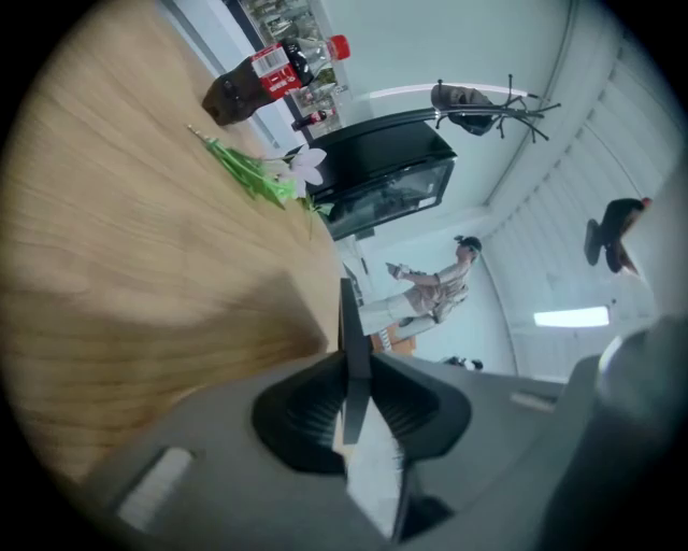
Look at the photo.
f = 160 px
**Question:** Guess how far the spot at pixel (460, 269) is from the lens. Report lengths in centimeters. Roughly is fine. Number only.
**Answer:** 124

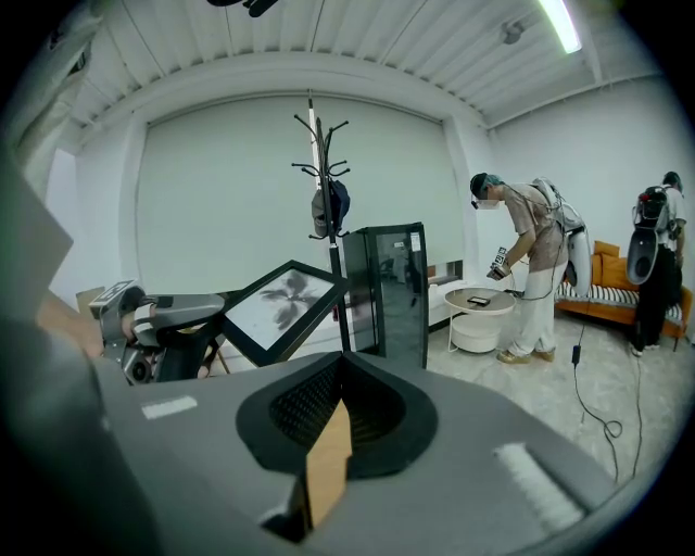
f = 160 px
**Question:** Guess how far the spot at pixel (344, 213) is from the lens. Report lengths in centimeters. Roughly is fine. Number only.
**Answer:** 83

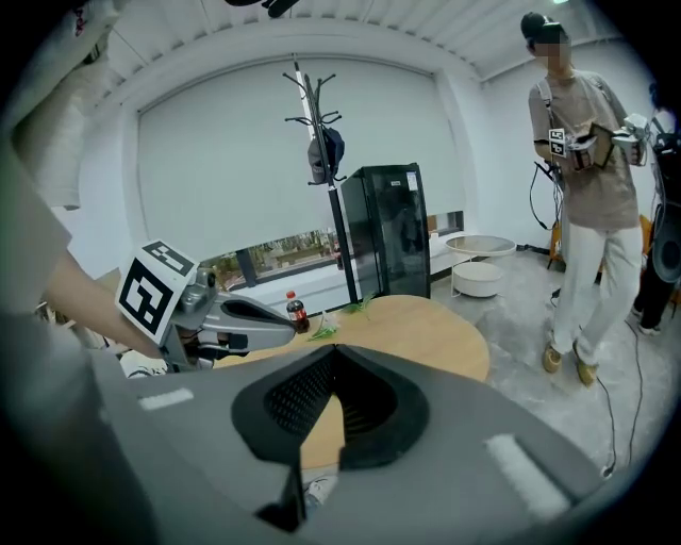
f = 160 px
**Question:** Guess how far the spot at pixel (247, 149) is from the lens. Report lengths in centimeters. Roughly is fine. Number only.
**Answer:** 103

